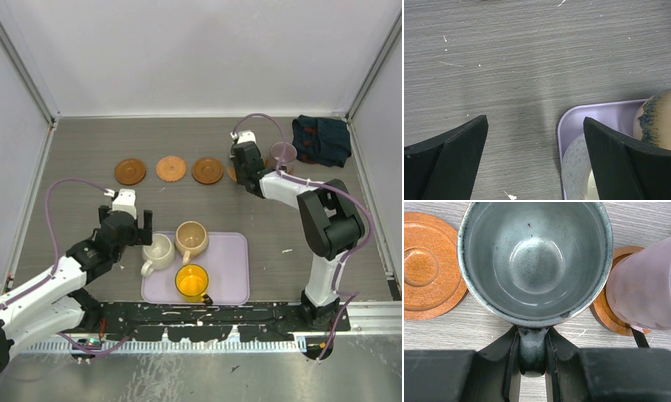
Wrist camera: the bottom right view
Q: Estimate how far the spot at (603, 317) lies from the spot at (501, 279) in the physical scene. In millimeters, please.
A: 130 mm
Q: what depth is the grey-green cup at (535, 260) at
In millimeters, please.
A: Approximately 125 mm.
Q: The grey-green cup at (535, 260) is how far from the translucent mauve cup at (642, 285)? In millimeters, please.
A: About 88 mm.
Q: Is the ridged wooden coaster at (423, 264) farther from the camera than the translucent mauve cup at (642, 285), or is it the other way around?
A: It would be the ridged wooden coaster.
